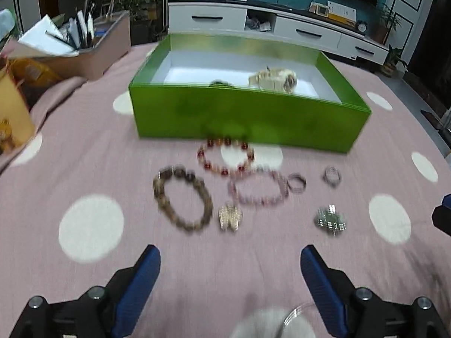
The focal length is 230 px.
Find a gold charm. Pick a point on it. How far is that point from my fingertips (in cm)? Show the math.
Where the fingertips would meet: pixel (228, 246), depth ≈ 13.1 cm
Gold charm: pixel (230, 215), depth ≈ 20.2 cm
Forward = object depth − fingertip depth = 20.2 − 13.1 = 7.1 cm
Right of the fingertips ≈ 0.1 cm
Down from the fingertips ≈ -1.0 cm
Total distance = √(forward² + right² + down²) = √(7.1² + 0.1² + (-1.0)²) = 7.2 cm
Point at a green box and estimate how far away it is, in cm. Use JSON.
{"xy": [197, 109], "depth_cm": 22.8}
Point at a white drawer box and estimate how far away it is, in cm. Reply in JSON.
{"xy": [184, 17], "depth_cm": 137.4}
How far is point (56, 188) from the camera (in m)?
0.20
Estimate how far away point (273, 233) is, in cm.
20.4
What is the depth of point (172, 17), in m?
1.36
